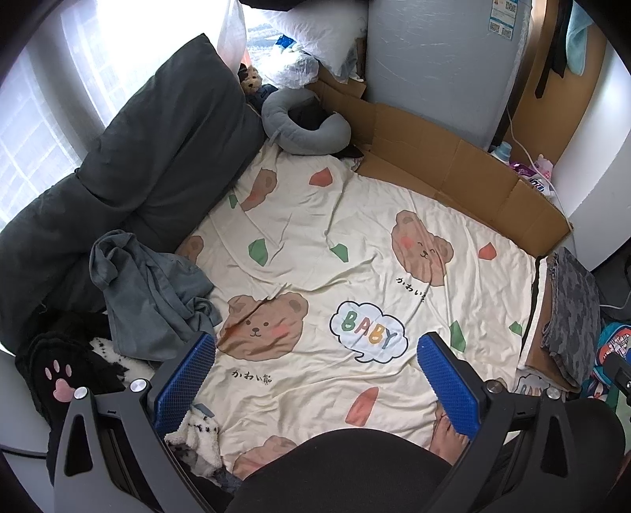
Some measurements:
What distance is the bear-print sheet at x=354, y=244 from the camera at in cm?
63.8 cm
Please tell me the depth of point x=443, y=159 as seen from the camera. Report lengths in cm.
65.5 cm
I need the actual distance from the crumpled grey garment at x=153, y=292 to point x=355, y=79, not the on-screen one. Report lengths in cm.
85.0 cm
If I'm looking through this camera, how far away is the crumpled grey garment at x=153, y=292 in cm?
48.6 cm
Depth to point x=476, y=357, please. Report lengths in cm.
47.6 cm
